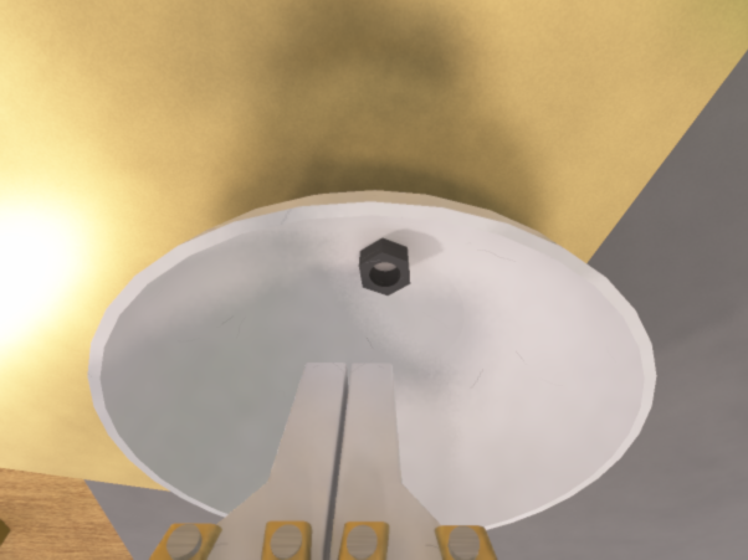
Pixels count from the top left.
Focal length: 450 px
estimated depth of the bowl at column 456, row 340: 17.9 cm
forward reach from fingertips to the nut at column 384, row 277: 5.4 cm
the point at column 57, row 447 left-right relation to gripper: left
